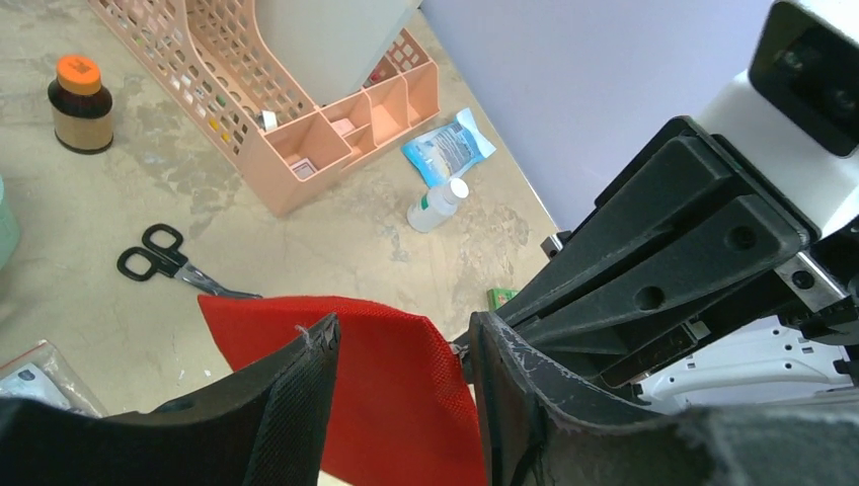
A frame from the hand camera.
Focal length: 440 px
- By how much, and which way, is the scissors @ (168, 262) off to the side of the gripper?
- 10.1 in to the left
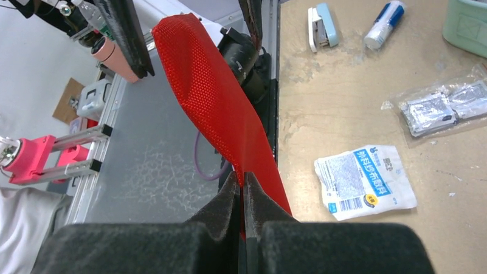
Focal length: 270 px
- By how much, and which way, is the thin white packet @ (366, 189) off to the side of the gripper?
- 6.5 in to the right
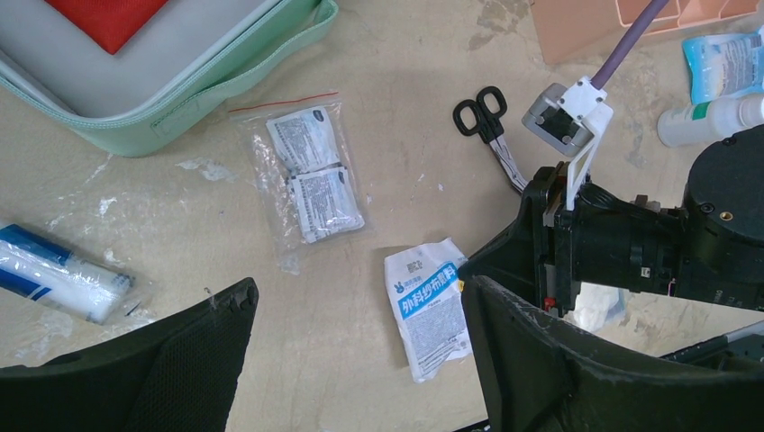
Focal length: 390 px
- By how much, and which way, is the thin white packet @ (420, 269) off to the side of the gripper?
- 1.4 in to the right
